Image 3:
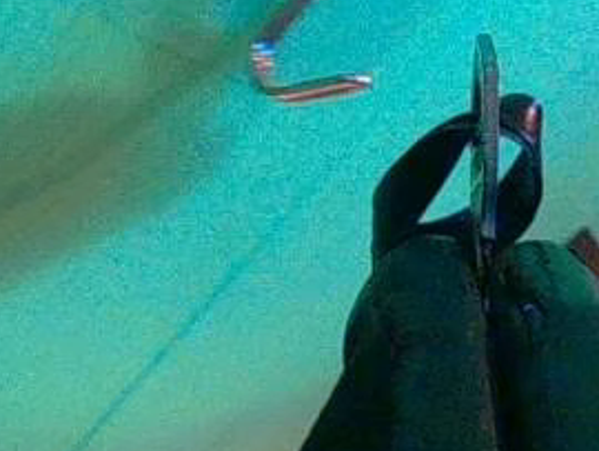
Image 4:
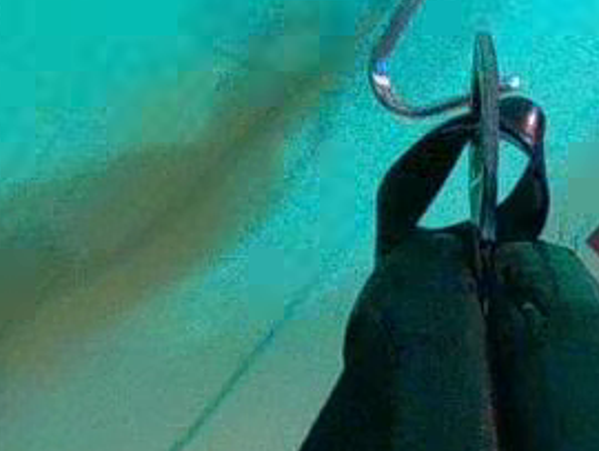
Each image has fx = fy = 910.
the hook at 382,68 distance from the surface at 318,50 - 1.2 centimeters
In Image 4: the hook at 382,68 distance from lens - 10.9 centimeters
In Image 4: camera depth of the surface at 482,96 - 9.6 centimeters
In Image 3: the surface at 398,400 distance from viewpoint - 6.6 centimeters
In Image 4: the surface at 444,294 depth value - 8.2 centimeters
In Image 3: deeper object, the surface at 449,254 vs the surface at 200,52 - the surface at 200,52
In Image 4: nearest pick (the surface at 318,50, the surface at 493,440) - the surface at 493,440
